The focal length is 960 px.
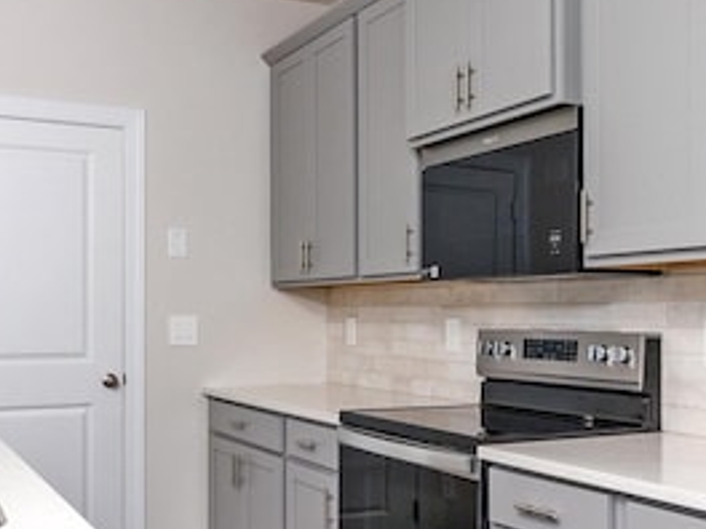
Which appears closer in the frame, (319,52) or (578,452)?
(578,452)

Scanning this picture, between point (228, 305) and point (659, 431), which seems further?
point (228, 305)

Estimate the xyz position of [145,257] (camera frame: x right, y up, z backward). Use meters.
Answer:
(-0.88, 0.02, -4.01)

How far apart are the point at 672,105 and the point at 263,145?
2.44 metres

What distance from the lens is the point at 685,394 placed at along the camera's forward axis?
249 centimetres

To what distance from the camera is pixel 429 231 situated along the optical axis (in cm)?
305

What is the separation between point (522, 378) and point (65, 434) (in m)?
1.94

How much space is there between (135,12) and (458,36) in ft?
6.07

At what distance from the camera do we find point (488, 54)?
2615 millimetres

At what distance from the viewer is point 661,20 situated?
218 cm

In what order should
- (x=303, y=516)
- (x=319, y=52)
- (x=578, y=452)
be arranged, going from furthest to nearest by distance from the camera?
(x=319, y=52), (x=303, y=516), (x=578, y=452)

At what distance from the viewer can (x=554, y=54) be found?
2.39 metres

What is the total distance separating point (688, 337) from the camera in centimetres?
250

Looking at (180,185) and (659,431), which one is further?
(180,185)

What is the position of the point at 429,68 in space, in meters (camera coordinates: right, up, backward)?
(0.22, 0.58, -2.87)

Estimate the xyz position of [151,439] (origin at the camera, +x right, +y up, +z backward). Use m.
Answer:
(-0.86, -0.74, -3.99)

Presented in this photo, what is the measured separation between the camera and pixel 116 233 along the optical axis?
397cm

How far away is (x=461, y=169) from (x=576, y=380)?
0.70 metres

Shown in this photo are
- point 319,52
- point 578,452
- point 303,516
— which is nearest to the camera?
point 578,452

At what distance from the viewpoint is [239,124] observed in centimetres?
426

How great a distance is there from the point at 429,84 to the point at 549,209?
2.00ft

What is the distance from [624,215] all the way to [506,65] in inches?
21.3

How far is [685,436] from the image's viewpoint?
2.45 metres
